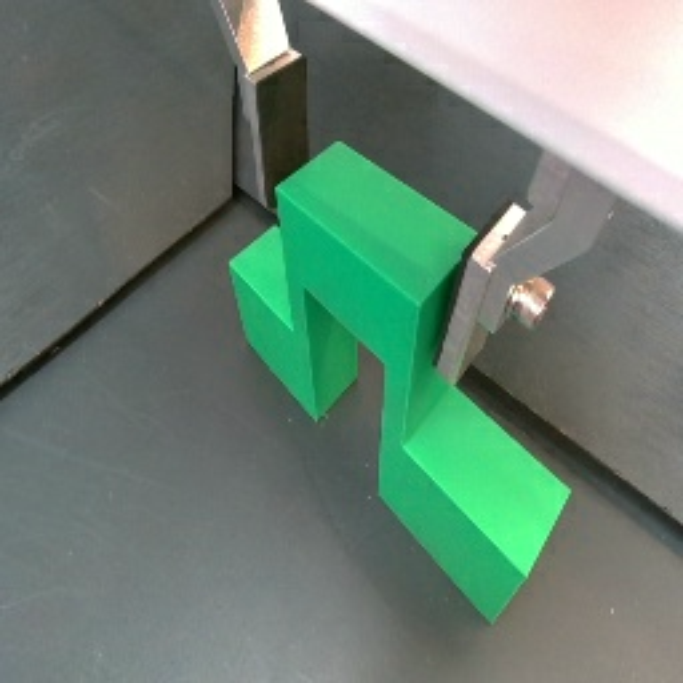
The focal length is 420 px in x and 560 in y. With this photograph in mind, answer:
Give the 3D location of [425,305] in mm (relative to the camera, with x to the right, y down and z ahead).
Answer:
(27, -9, 122)

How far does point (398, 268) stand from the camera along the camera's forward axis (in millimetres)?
127

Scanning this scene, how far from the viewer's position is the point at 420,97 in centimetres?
23.2

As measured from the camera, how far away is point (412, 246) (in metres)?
0.132

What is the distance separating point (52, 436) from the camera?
8.48 inches

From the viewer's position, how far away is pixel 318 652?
16.2 centimetres

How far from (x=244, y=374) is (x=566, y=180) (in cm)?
17.7

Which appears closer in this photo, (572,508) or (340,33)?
(572,508)

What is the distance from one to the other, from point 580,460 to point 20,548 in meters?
0.260

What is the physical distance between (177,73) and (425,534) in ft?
0.870

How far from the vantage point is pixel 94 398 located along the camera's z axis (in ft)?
0.742

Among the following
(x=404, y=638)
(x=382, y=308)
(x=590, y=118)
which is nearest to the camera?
(x=590, y=118)

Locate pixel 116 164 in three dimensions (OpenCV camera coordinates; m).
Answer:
(-0.135, -0.084, 0.258)

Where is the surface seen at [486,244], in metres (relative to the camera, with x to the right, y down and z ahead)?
(0.040, -0.020, 0.109)

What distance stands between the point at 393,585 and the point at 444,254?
0.349 feet

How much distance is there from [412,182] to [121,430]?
18.6 cm

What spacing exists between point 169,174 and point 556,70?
0.856ft

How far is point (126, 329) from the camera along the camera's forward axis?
25.1 cm

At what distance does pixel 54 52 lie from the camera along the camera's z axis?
24.1 centimetres

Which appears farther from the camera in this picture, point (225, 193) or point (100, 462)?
point (225, 193)

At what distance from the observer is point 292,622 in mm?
168

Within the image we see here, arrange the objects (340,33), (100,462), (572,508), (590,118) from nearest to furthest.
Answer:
(590,118) < (572,508) < (100,462) < (340,33)

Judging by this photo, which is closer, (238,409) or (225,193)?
(238,409)
